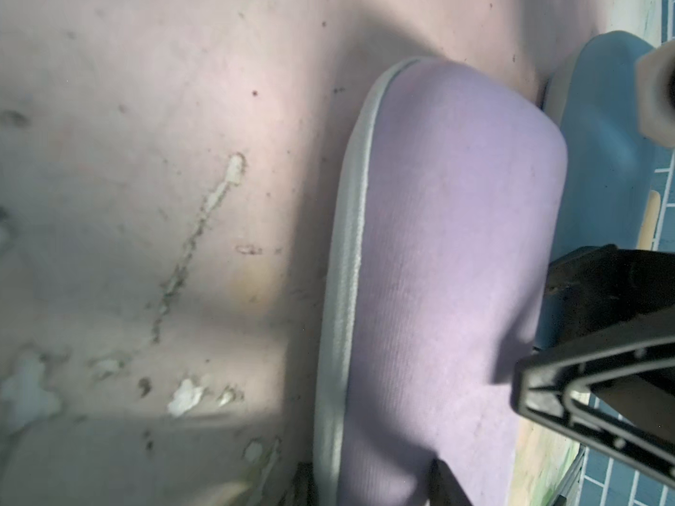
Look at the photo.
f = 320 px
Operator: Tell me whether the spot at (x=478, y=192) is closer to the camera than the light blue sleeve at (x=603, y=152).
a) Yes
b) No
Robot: a
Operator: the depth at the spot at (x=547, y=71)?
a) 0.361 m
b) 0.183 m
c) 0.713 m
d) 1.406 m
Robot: b
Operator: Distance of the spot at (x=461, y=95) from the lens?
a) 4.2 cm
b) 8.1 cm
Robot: b
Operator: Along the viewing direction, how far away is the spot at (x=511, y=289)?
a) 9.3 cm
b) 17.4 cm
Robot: a
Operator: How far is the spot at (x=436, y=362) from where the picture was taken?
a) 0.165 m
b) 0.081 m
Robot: b
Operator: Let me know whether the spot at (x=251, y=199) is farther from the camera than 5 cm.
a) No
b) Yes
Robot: b
